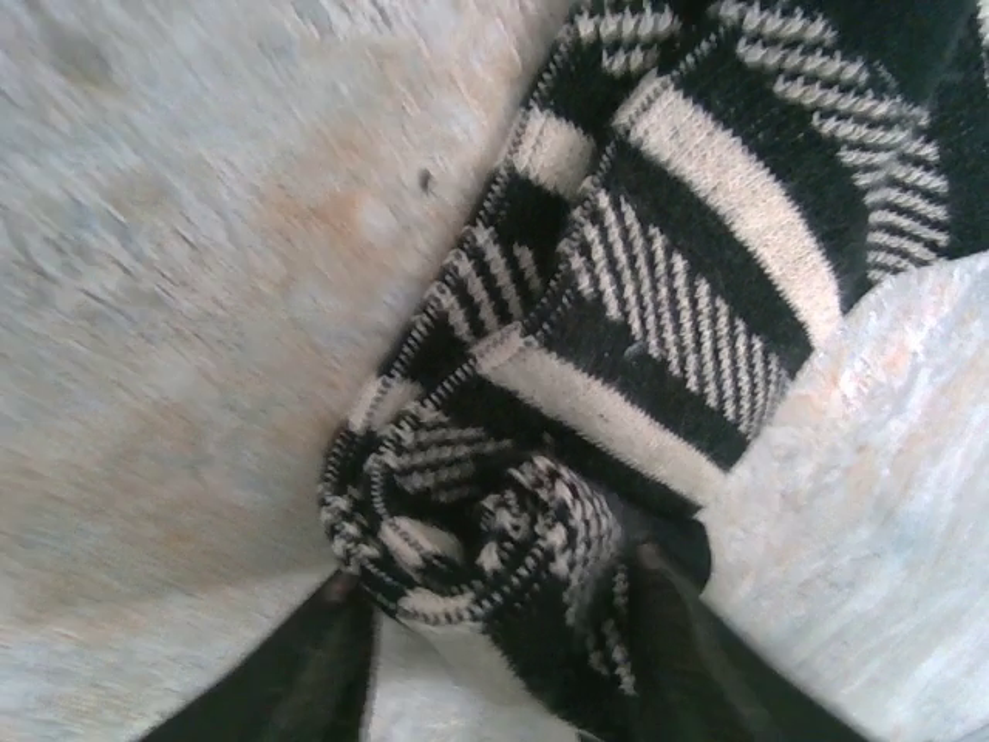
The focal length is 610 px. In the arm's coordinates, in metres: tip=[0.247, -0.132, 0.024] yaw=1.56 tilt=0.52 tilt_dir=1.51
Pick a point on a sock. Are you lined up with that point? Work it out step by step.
Sock: pixel (516, 439)
Going straight down, the gripper lands at: (448, 512)
Offset right in the picture ≈ 0.002 m
Offset up in the picture ≈ 0.028 m
Picture right, in the arm's axes = (cos(yaw), sin(yaw)) = (cos(1.56), sin(1.56)) = (0.011, 1.000)
Picture up, in the arm's axes = (-sin(yaw), cos(yaw)) = (-1.000, 0.011)
Move = offset right × picture right + offset up × picture up = 0.002 × (0.011, 1.000) + 0.028 × (-1.000, 0.011) = (-0.028, 0.002) m
Target = tip + move = (0.247, -0.132) + (-0.028, 0.002) = (0.219, -0.130) m
Length of the move = √((-0.028)² + 0.002²) = 0.028 m
Lined up (within 0.02 m)? 0.028 ≥ 0.02, so no
